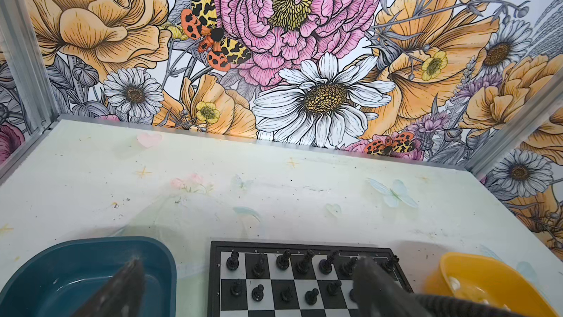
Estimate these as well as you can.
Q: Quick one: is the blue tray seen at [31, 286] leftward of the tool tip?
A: yes
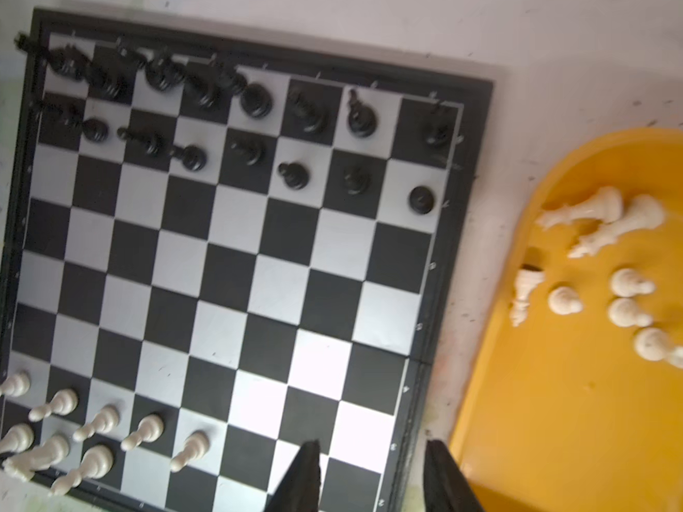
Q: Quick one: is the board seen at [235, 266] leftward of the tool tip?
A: yes
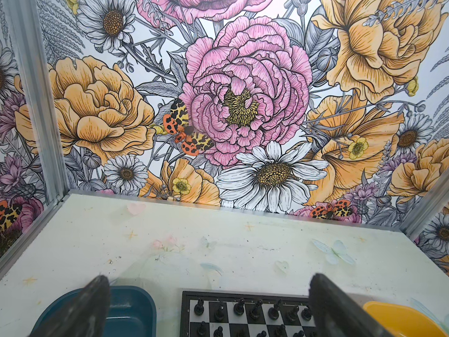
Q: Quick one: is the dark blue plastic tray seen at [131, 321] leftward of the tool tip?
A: yes
